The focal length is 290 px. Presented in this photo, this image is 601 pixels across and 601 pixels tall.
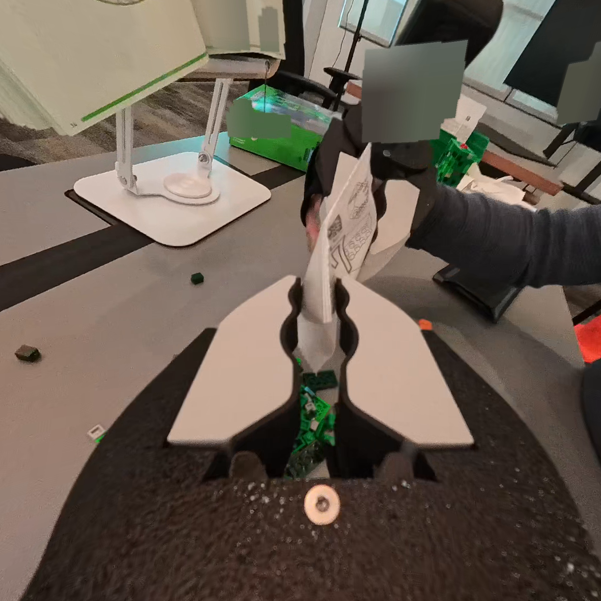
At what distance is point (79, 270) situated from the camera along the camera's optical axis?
0.30 m

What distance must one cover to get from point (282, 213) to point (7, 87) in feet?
1.02

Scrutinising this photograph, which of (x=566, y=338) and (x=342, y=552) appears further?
(x=566, y=338)

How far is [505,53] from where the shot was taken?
3.05 metres

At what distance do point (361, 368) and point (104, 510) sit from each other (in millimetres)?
60

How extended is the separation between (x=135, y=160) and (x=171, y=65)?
10.43 inches

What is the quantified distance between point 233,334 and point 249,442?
3.6 cm

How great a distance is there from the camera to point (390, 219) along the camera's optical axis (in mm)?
186

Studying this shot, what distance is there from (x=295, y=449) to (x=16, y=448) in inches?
6.95

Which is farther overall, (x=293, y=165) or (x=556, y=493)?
(x=293, y=165)

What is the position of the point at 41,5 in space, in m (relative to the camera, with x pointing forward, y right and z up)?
(0.189, -0.156, 0.179)

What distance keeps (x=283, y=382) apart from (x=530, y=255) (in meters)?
0.41

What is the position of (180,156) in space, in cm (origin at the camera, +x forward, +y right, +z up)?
(49.0, -19.1, 23.3)

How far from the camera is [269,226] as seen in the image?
0.44 m

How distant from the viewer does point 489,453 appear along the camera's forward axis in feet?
0.19

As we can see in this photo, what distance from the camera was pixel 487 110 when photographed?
328.5 cm

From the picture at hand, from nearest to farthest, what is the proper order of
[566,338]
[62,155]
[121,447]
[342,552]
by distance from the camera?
1. [342,552]
2. [121,447]
3. [566,338]
4. [62,155]

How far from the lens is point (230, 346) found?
3.49 inches

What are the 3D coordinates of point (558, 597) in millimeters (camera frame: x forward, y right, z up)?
(38, 36, -41)

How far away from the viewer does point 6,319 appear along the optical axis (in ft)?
0.81

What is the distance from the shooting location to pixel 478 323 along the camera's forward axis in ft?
1.35

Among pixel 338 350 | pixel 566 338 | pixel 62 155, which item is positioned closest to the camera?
pixel 338 350

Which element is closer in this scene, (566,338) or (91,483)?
(91,483)
